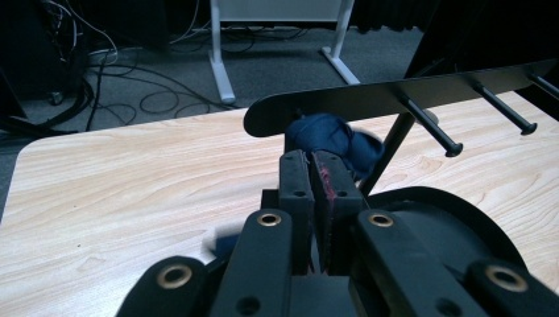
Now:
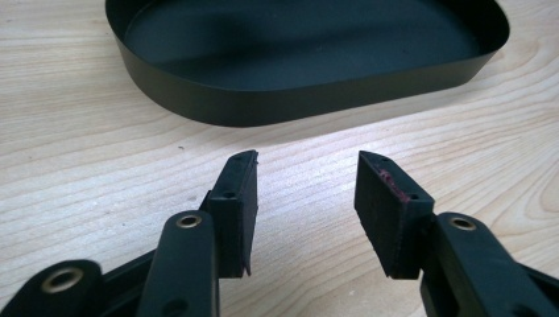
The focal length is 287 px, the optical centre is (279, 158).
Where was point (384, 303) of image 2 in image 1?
out of view
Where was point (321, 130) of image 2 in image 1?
out of view
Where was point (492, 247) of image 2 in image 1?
on the gripper
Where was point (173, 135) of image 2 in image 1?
out of view
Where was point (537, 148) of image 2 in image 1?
out of view
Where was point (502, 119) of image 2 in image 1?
out of view
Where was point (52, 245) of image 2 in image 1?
out of view
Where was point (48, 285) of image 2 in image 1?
on the gripper
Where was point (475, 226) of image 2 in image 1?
on the gripper
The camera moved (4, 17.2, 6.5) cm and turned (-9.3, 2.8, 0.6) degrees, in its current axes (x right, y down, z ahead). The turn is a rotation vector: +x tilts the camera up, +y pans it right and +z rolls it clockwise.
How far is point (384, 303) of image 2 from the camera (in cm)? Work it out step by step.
In image 1: out of view, so can't triangulate
Depth by eye ≈ 12.8 cm
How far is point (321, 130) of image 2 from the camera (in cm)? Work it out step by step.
In image 1: out of view, so can't triangulate
Depth by eye ≈ 17.5 cm
